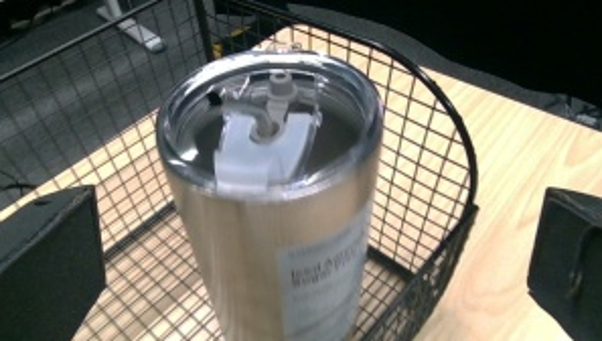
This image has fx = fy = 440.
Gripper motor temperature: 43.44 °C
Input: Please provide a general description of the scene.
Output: A metallic tumbler with a clear lid and a label on its side stands in a black wire basket. The basket rests on a light wooden surface, and dark gripper fingers are visible at the left and right edges. A dark floor can be seen in the background.
Input: Which one is more in the foreground, the tumbler seen at (x=276, y=218) or the surface at (x=424, y=110)?
Output: the tumbler seen at (x=276, y=218)
Input: For the log: distance between the surface at (x=177, y=242) and the tumbler seen at (x=276, y=218)? (in m)
Output: 0.213m
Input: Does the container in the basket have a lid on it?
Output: Yes, it does.
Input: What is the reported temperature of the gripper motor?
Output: 43.44 °C
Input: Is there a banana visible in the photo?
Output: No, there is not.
Input: From this vantage point, how far off is the surface at (x=568, y=157)? (in m)
Output: 0.388m
